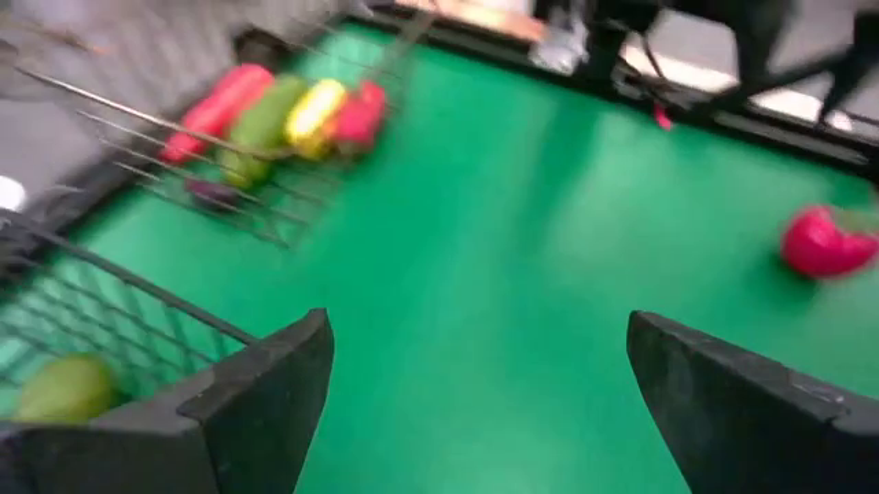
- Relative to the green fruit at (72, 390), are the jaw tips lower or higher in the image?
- higher
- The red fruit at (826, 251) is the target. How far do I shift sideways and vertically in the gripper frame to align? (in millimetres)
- 317 mm to the right, 74 mm down
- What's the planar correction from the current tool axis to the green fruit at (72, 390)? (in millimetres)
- 218 mm to the left, 102 mm down
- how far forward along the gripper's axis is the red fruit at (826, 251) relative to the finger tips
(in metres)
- 0.260 m
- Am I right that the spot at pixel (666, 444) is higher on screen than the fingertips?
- no
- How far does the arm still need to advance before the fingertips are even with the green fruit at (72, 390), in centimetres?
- 10.7 cm
